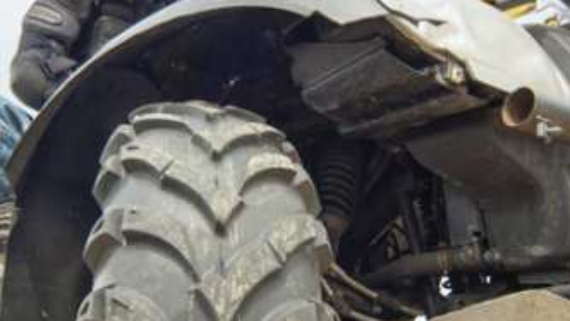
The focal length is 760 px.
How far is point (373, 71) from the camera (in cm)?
97.6
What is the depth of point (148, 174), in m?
0.911
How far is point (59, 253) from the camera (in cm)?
143.6
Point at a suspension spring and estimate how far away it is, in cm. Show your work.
Position in the image: (339, 184)
Edge pixels: (335, 246), (342, 139)
Span in the image = √((342 - 335)² + (246 - 139)²) = 107 px
True span ≈ 18.7 cm
Depth = focal length × true span / span in the image = 760 × 18.7 / 107 = 132.8 cm
